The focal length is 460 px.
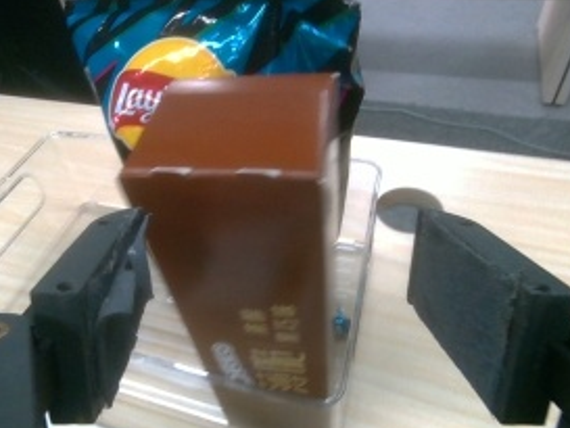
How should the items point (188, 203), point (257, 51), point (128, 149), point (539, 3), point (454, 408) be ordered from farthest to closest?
point (539, 3)
point (454, 408)
point (128, 149)
point (257, 51)
point (188, 203)

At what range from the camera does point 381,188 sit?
1.249ft

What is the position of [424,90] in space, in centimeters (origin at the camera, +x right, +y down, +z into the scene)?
(47.9, -42.8, 162.6)

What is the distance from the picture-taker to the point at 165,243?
0.435 ft

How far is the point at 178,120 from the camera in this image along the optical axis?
127 mm

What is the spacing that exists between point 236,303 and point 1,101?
546mm

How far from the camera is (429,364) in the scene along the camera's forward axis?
0.904 feet

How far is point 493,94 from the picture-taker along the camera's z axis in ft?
5.19

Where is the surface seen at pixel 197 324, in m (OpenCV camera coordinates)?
(-0.033, 0.041, 0.166)

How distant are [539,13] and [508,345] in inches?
89.82

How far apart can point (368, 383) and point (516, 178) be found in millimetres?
215

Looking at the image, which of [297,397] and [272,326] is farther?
[297,397]

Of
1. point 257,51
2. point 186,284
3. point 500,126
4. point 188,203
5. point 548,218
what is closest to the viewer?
point 188,203

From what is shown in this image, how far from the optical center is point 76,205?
15.14 inches

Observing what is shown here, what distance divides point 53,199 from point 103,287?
326mm

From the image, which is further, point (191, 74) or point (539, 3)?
point (539, 3)

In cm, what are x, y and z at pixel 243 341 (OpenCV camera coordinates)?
(-1.6, 4.7, 16.8)

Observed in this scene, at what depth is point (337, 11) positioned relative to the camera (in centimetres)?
15.6

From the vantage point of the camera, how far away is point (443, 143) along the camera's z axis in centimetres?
143.5

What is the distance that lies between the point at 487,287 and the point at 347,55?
0.354 feet

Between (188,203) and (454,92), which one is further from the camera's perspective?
(454,92)

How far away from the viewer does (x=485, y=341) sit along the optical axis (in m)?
0.08

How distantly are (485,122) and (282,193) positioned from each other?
153.8cm
